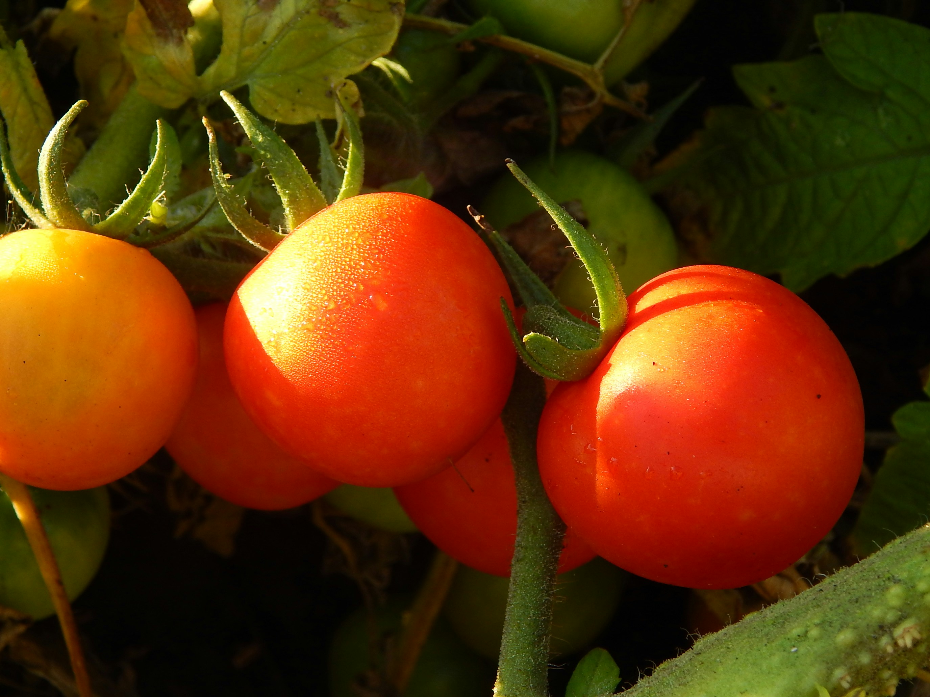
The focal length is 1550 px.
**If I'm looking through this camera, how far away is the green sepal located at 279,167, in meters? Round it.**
About 0.18m.

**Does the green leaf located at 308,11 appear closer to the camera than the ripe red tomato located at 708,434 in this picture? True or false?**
False.

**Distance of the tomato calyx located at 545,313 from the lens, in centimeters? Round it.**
About 18cm.

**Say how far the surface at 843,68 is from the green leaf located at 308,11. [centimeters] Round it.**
About 8cm.

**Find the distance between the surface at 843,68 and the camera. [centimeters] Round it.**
About 23cm.

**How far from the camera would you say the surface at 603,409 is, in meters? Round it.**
About 0.17m.

